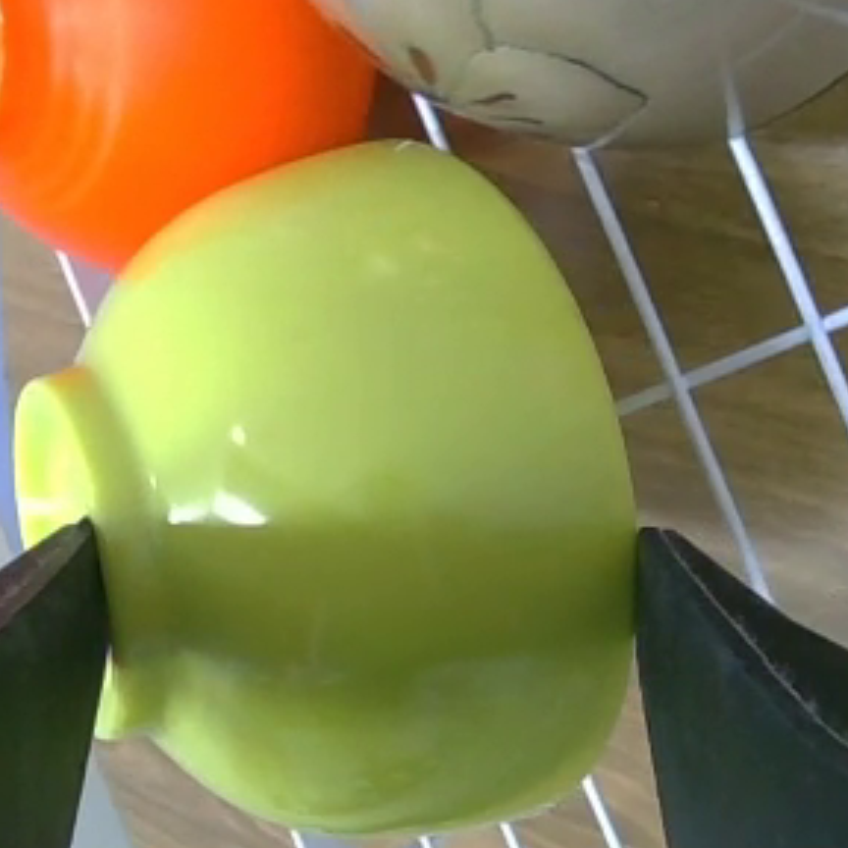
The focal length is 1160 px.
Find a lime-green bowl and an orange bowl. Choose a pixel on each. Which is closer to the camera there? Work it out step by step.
Lime-green bowl: at (334, 440), depth ≈ 13.6 cm
Orange bowl: at (92, 27), depth ≈ 18.9 cm
Depths: 13.6 < 18.9
Closer to the camera: lime-green bowl
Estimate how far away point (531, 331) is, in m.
0.144
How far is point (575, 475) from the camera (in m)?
0.141
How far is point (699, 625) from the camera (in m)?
0.111
